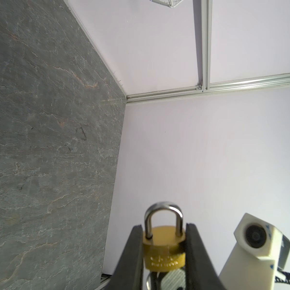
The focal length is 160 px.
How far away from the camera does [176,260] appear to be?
68 mm

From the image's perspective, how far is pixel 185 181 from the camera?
2.129 ft

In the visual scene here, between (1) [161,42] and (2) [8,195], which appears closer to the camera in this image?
(2) [8,195]

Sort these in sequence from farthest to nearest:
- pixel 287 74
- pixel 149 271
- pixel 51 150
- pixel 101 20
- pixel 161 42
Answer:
pixel 287 74
pixel 161 42
pixel 101 20
pixel 51 150
pixel 149 271

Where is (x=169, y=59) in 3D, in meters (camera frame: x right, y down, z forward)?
(0.103, -0.323, 0.645)

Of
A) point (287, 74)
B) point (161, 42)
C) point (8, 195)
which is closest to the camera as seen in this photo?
point (8, 195)

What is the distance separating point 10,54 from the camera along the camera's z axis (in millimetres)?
335

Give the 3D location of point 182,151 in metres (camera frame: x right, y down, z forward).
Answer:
(0.165, 0.026, 0.693)

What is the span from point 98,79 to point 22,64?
0.898 feet

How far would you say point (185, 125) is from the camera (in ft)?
2.389

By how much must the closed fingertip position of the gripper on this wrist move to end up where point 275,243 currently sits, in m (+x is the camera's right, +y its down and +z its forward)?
(0.114, 0.036, 0.047)

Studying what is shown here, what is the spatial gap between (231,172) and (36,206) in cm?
61.3

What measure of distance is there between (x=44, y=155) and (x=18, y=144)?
0.058 m

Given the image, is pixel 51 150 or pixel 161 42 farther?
pixel 161 42

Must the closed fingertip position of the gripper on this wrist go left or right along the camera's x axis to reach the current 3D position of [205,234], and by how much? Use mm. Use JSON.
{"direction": "right", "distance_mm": 208}

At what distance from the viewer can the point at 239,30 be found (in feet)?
1.646

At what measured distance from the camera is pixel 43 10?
406 mm

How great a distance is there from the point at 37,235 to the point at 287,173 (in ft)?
2.527

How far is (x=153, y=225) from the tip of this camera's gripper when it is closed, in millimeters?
584

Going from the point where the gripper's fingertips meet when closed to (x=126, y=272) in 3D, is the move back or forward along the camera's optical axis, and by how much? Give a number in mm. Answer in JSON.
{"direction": "back", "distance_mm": 33}

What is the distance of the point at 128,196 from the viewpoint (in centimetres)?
69.5

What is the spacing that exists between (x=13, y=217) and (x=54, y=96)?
25.6 centimetres

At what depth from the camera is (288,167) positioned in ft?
1.800

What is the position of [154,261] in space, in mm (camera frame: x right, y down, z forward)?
(5, 46, 70)

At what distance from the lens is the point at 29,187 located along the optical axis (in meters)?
0.359

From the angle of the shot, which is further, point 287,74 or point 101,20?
point 287,74

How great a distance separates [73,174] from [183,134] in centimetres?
46.1
